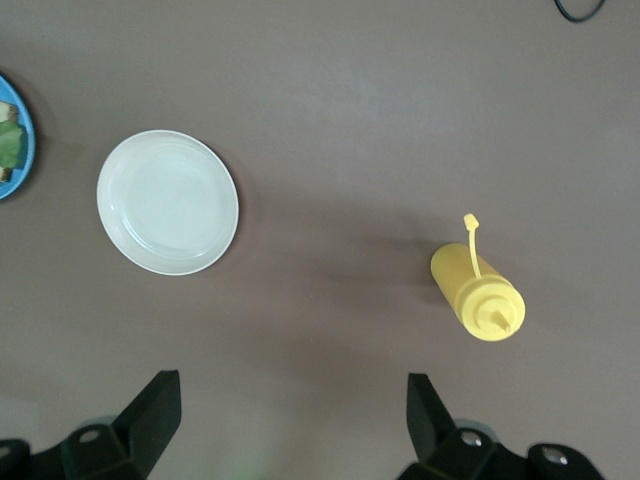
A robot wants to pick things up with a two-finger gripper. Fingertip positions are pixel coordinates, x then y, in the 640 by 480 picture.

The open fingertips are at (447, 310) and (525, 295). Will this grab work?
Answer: Yes

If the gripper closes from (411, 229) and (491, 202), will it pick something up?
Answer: No

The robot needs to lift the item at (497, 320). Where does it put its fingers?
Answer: [[447, 305], [525, 296]]

